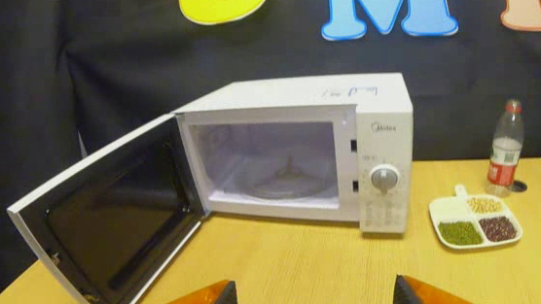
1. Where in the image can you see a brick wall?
I can't see the brick wall here.
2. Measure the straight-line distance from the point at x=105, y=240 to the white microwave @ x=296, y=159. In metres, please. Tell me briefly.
My estimate is 0.412 metres.
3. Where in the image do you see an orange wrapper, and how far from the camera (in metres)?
There isn't an orange wrapper in this view.
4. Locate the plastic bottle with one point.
x=506, y=148
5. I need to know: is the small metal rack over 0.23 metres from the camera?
I can't find the small metal rack in this picture.
